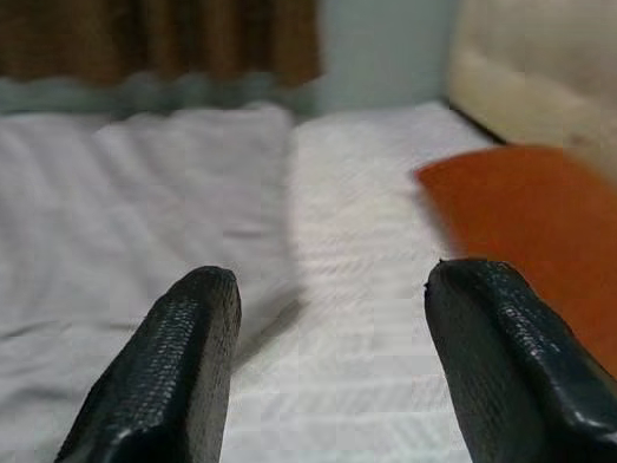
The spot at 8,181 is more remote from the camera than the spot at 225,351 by 74.3 cm.
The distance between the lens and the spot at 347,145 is 100.6 cm.
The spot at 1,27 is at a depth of 97.9 cm.
